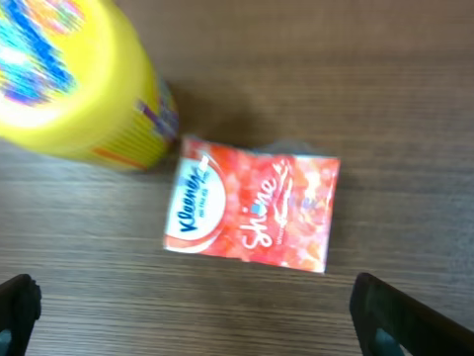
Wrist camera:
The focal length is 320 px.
What is the up/down distance the TCP must travel in the tool frame to align with the can at column 54, row 87, in cm? Round it. Write numbers in words.
Six centimetres up.
What's the left-right separation from the fingertips to the can at column 54, row 87, in cm? Round it. Write numbers in words.
Four centimetres to the left.
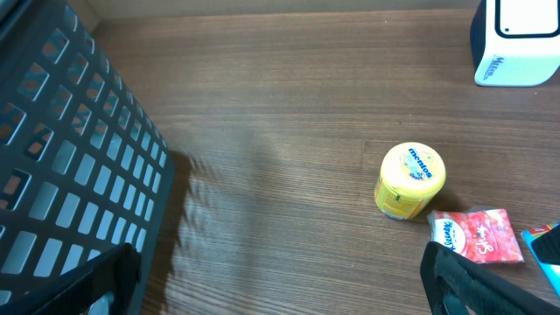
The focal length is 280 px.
What is the up/down distance the TCP must travel in the tool frame to align with the white scanner, in cm? Round it. Write numbers in words.
Six centimetres up.
What's the left-right separation from the fingertips to the white scanner, in cm? Round it. Write numbers in words.
Twenty-nine centimetres to the right.
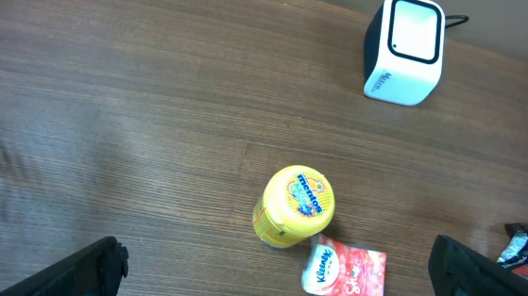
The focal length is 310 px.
What is the up/down distance the TCP must travel in the tool frame to align with the red-and-white packet, in cm? Round it. Write numbers in words.
Sixteen centimetres down.
What's the left-right separation from the fingertips to the red-and-white packet, in cm? Round it. Write numbers in words.
Six centimetres to the right.
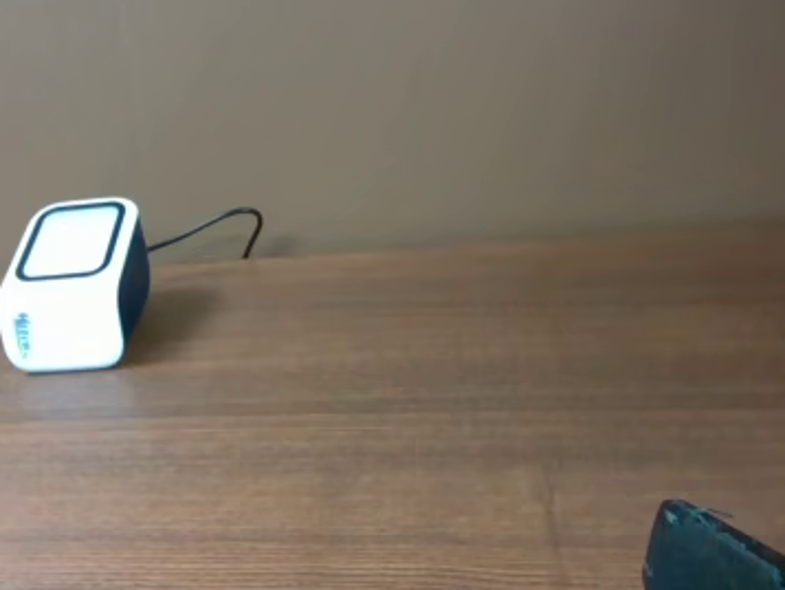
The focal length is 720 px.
What's the left-right separation from the fingertips to the white box-shaped scanner, in cm? Round it. Write numbers in words.
Sixteen centimetres to the left.
